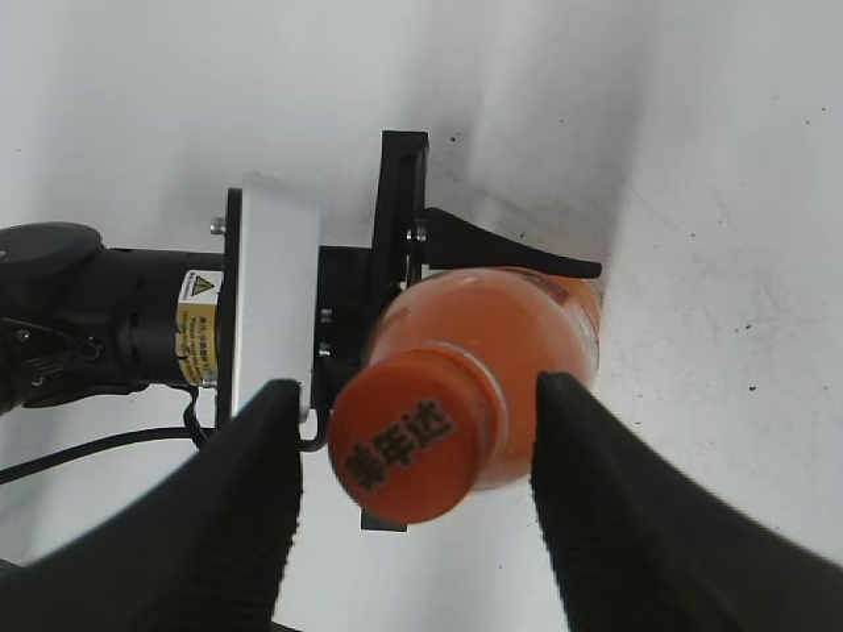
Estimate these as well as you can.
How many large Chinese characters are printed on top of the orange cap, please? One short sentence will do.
There are three large Chinese characters on top of the cap.

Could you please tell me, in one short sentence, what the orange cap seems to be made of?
The orange cap seems to be made of plastic.

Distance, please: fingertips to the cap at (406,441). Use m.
0.014

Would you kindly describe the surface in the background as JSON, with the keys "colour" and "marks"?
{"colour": "white or light grey", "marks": "scattered small dark specks"}

